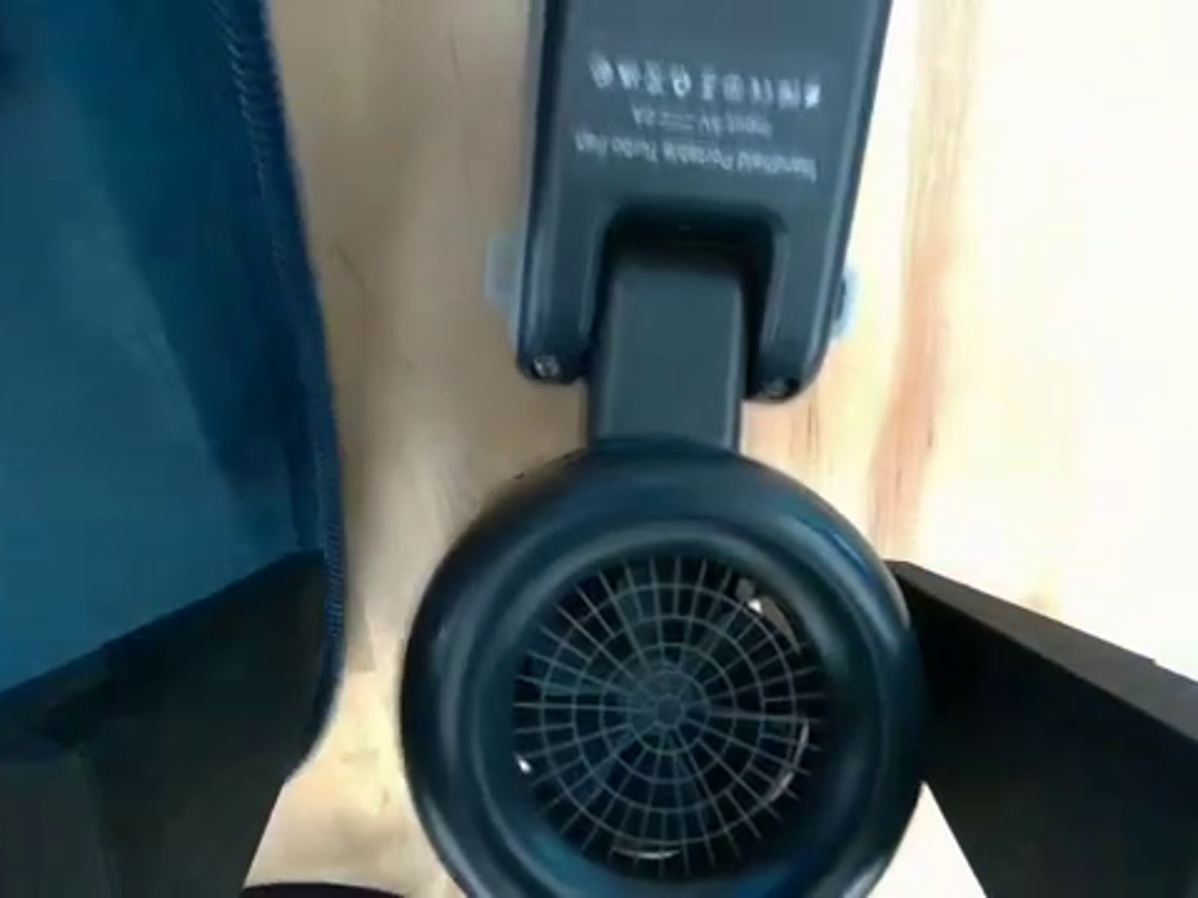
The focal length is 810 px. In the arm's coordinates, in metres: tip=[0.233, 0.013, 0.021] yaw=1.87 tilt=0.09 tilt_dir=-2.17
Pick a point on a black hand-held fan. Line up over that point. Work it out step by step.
Black hand-held fan: pixel (662, 674)
Going straight down, the gripper lands at: (606, 597)
Gap right in the picture ≈ 0.005 m
Gap up in the picture ≈ 0.005 m (measured parallel to the ground, though from here the point appears below the landing spot)
Picture right, in the arm's axes = (cos(yaw), sin(yaw)) = (cos(1.87), sin(1.87)) = (-0.295, 0.956)
Picture up, in the arm's axes = (-sin(yaw), cos(yaw)) = (-0.956, -0.295)
Move = gap right * picture right + gap up * picture up = 0.005 * (-0.295, 0.956) + 0.005 * (-0.956, -0.295) = (-0.006, 0.003) m
Target = tip + move = (0.233, 0.013) + (-0.006, 0.003) = (0.227, 0.016) m
Distance to move = sqrt((-0.006)^2 + 0.003^2) = 0.007 m
Already lined up (within 0.02 m)? 0.007 < 0.02, so yes
